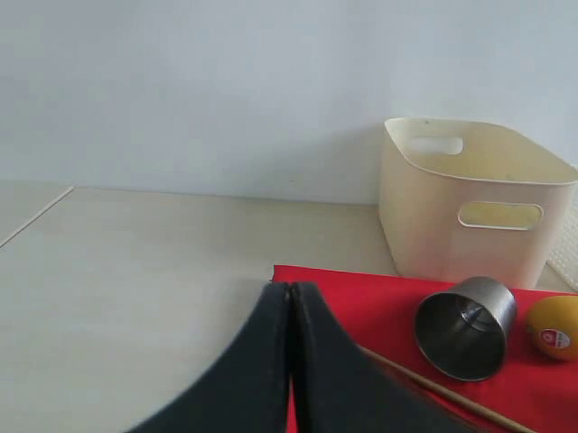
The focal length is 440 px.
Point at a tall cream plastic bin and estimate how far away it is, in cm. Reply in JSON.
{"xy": [476, 198], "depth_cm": 42.9}
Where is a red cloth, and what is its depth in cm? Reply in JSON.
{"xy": [533, 391], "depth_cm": 35.5}
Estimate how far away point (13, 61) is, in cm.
62.0
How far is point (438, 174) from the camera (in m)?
0.434
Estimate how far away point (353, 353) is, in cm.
8.1
